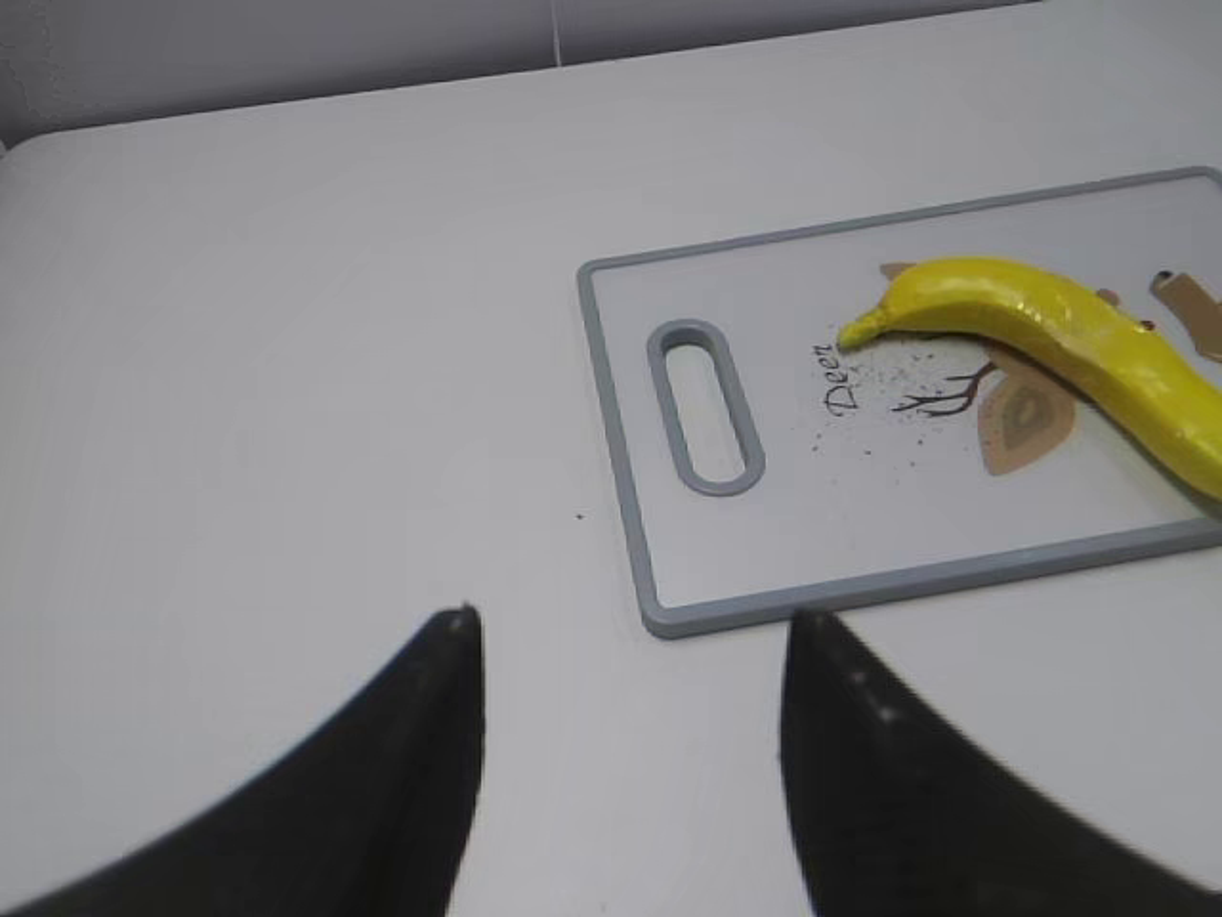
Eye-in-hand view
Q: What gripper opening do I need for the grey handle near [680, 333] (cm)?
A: 4.1 cm.
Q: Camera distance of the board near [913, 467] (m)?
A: 0.412 m.
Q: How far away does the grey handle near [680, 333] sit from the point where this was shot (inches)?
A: 18.8 in.
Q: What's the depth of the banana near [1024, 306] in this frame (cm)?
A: 43.2 cm.
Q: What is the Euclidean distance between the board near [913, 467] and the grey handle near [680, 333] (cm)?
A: 13.5 cm.
